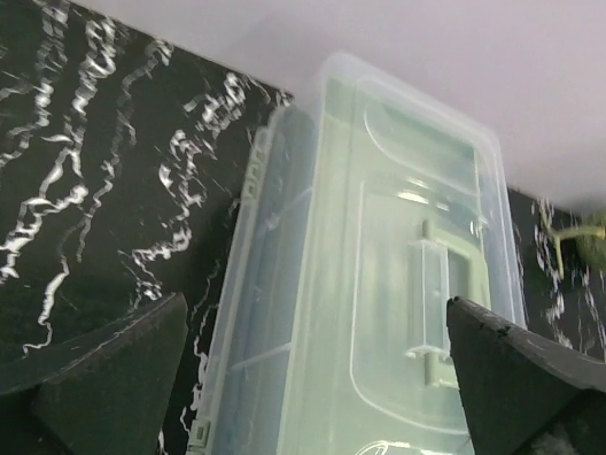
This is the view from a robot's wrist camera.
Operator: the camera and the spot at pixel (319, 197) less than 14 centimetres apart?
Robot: No
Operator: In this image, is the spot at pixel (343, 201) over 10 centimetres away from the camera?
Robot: Yes
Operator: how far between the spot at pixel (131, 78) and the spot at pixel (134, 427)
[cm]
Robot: 50.0 centimetres
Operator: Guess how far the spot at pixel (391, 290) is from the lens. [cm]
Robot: 28.9 centimetres
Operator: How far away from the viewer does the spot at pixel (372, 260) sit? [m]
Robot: 0.293 metres
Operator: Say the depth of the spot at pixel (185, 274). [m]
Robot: 0.456 metres
